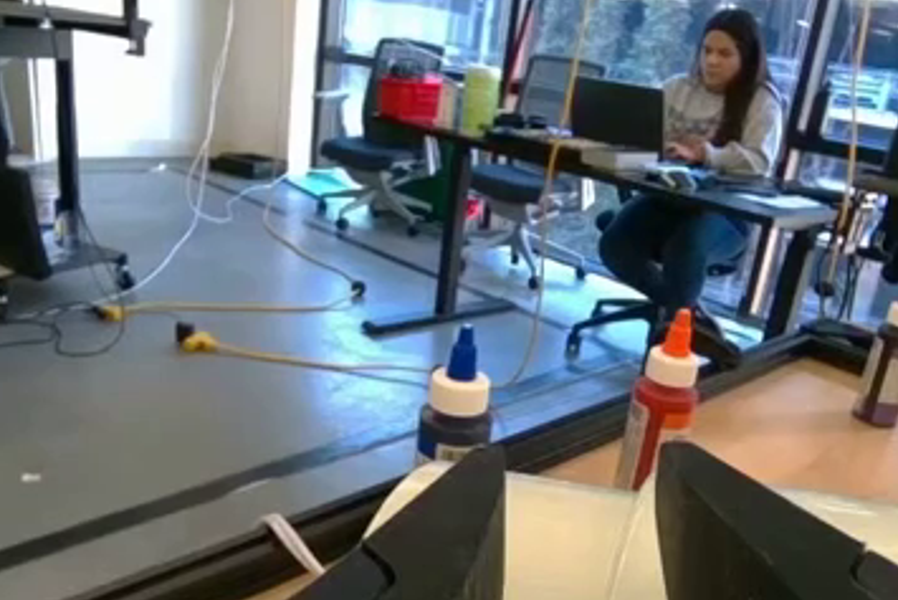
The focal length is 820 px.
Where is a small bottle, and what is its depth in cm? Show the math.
Pixel: (666, 386)
Endpoints: (632, 394), (694, 407)
Size in pixels = sqrt((694 - 632)^2 + (407 - 394)^2) = 63 px
Actual size: about 3.3 cm
Depth = focal length * actual size / size in pixels = 820 * 3.3 / 63 = 43.0 cm
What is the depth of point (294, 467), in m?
2.187
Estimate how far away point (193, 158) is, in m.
5.140
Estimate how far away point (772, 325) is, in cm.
240.1
